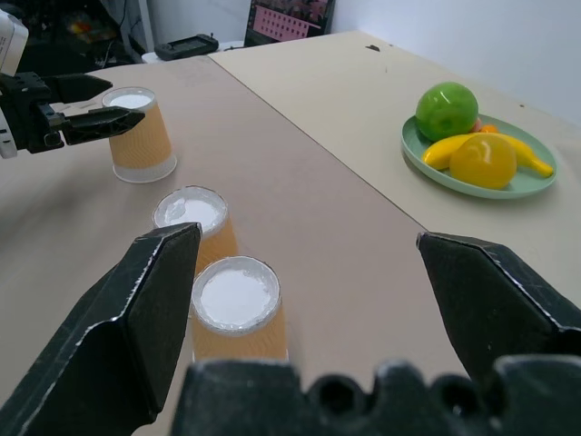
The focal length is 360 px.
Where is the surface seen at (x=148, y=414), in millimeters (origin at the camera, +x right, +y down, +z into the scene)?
(-26, 37, 67)

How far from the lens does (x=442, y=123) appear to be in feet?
1.514

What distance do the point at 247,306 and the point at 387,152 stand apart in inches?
13.77

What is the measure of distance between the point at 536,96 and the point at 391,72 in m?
0.249

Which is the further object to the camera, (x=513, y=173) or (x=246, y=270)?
(x=513, y=173)

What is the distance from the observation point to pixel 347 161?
0.461 m

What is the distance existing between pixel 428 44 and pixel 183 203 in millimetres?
688

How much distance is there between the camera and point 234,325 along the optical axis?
19.2cm

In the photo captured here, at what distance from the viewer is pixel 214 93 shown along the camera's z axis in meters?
0.587

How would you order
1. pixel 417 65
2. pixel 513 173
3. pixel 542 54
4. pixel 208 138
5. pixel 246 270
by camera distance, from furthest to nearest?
pixel 417 65
pixel 542 54
pixel 208 138
pixel 513 173
pixel 246 270

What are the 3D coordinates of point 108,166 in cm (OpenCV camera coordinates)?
(-20.9, -5.7, 41.8)

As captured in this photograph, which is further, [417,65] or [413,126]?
[417,65]

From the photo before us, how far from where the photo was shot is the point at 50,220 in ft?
1.145

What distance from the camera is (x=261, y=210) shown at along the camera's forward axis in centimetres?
38.3

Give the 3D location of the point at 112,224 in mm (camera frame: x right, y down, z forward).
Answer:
(-172, 9, 351)

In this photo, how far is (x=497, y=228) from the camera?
0.381 meters

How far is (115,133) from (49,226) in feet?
0.359

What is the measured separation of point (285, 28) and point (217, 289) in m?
0.981

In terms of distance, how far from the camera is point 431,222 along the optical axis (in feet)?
1.255

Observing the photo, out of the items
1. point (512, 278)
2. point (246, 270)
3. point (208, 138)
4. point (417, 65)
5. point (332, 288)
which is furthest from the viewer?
point (417, 65)

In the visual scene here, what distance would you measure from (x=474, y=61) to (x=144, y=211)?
64.3 centimetres

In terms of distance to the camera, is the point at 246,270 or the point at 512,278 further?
the point at 246,270

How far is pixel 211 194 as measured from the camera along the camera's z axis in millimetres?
267
